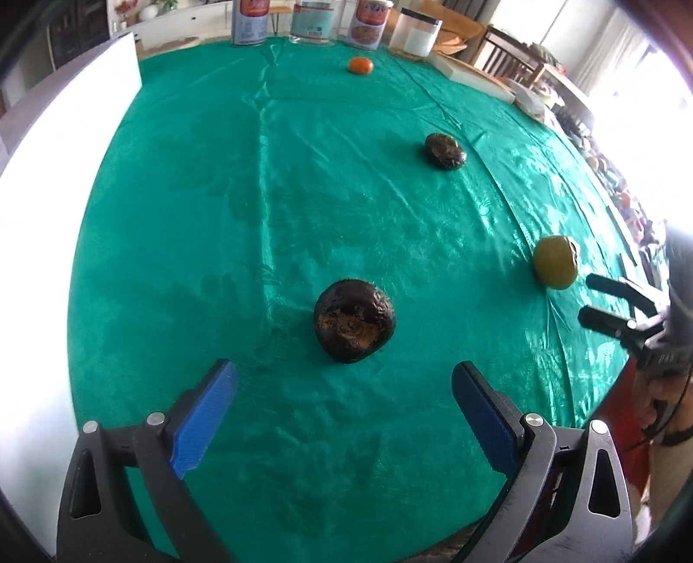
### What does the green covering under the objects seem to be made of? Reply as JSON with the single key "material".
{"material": "plastic sheeting or a similar shiny, creased sheet"}

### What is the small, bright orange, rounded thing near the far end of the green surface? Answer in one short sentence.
It looks like a small orange fruit or vegetable, such as a cherry tomato.

### Tell me how far into the scene the shrivelled dark fruit at pixel (354, 320) sits, measured from the camera. [centimeters] Use a full sentence.
Relative to the camera, the shrivelled dark fruit at pixel (354, 320) sits at a depth of 12.5 centimeters.

### Between the shrivelled dark fruit at pixel (354, 320) and the surface at (296, 127), what's the distance? [centimeters] Use a full sentence.
The real-world distance between the shrivelled dark fruit at pixel (354, 320) and the surface at (296, 127) is approximately 18.8 centimeters.

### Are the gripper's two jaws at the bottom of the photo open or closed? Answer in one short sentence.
The gripper's jaws are open, with a wide gap between them.

